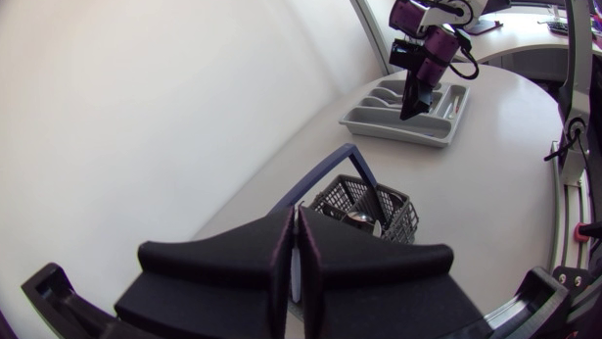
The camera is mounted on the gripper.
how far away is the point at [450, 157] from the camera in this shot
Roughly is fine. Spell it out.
forty-two centimetres
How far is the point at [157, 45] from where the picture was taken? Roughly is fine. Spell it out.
fifty-two centimetres
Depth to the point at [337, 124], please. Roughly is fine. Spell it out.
eighty centimetres
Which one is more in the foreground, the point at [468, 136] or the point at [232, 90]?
the point at [468, 136]
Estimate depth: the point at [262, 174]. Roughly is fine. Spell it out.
seventy-nine centimetres
